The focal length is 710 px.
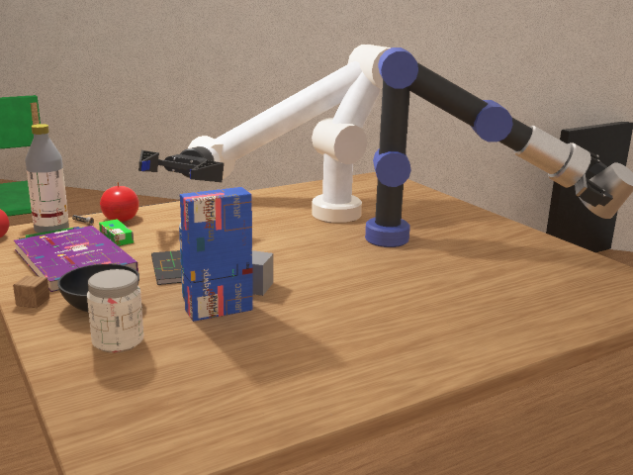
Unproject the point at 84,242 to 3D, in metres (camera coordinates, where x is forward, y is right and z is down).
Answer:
(1.232, -0.411, 0.010)

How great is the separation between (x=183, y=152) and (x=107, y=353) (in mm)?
549

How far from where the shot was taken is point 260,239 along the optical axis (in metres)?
1.318

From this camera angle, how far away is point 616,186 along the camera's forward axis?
1256 millimetres

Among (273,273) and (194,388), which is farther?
(273,273)

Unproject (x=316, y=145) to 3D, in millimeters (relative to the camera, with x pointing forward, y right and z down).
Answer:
(1413, -1, -183)

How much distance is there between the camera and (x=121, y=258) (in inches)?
46.00

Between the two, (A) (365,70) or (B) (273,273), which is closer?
(B) (273,273)

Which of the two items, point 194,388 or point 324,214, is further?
point 324,214

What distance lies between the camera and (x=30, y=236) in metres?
1.293

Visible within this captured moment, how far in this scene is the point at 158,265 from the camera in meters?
1.167

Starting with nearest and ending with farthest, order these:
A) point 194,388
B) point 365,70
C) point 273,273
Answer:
point 194,388 < point 273,273 < point 365,70

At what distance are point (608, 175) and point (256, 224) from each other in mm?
652

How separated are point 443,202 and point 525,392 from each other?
123.4 cm

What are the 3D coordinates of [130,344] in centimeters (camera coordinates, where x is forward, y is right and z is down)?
(91.6, -24.5, 14.1)

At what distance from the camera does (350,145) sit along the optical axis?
1370 mm

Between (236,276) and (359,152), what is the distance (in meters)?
0.477

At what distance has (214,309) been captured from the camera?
3.326 ft

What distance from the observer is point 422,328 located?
100.7cm

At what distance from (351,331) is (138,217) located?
2.032 ft

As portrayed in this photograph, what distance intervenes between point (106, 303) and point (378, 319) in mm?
386

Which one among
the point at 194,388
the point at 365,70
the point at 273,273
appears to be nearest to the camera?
the point at 194,388

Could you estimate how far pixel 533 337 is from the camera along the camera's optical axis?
38.94 inches
